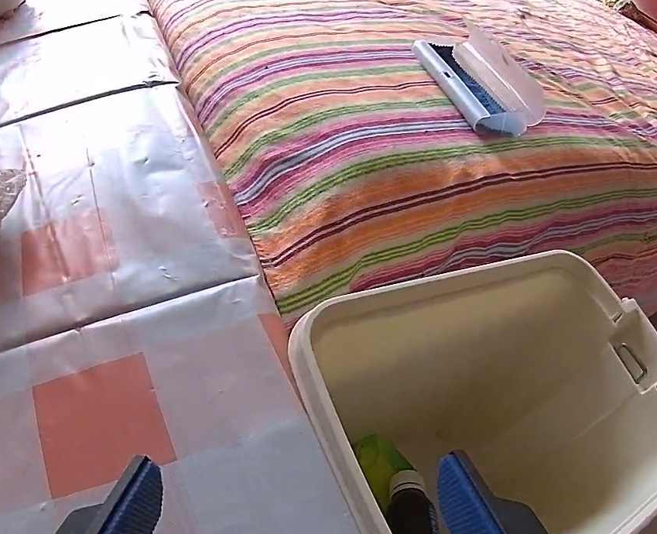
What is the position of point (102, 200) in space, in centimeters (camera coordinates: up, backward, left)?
(4.5, -26.9, 13.8)

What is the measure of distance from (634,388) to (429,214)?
0.604 feet

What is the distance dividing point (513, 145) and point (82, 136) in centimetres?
34.8

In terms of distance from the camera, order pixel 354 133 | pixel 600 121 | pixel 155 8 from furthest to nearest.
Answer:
pixel 155 8, pixel 600 121, pixel 354 133

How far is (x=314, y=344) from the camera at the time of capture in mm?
220

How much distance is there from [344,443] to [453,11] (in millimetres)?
718

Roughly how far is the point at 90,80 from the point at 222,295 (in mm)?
297

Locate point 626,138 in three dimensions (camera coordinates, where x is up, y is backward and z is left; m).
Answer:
(0.165, -0.472, -0.352)

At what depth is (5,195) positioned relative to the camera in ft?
0.735

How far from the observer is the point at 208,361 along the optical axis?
0.204m

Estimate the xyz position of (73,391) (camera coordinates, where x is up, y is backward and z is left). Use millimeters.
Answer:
(-52, -182, 112)

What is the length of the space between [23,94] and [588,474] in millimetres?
571

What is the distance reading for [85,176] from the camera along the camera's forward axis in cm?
28.4

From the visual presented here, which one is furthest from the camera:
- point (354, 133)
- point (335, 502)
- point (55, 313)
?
point (354, 133)

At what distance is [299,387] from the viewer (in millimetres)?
198

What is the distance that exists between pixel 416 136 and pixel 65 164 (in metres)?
0.258

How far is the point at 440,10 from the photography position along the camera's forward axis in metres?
0.648

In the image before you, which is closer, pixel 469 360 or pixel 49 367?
pixel 49 367

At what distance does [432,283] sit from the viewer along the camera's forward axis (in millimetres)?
243

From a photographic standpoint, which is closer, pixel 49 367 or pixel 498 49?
pixel 49 367

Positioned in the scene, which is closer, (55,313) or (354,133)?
(55,313)

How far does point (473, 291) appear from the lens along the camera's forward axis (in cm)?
26.1

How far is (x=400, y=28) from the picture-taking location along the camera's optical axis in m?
0.538
